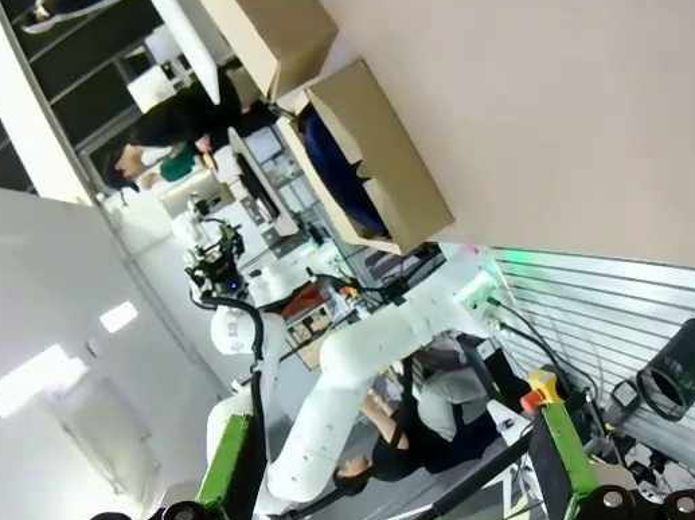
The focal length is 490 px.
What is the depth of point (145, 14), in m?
5.486
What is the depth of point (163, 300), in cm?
584.8
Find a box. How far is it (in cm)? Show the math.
Position in the image: (350, 102)
Opposite edges: (318, 84), (410, 250)
Apparent size = √((410 − 318)² + (250 − 84)²) = 190 px
Real size ≈ 23.7 cm
Distance = focal length × real size ÷ apparent size = 490 × 23.7 ÷ 190 = 61.1 cm
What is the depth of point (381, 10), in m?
0.441
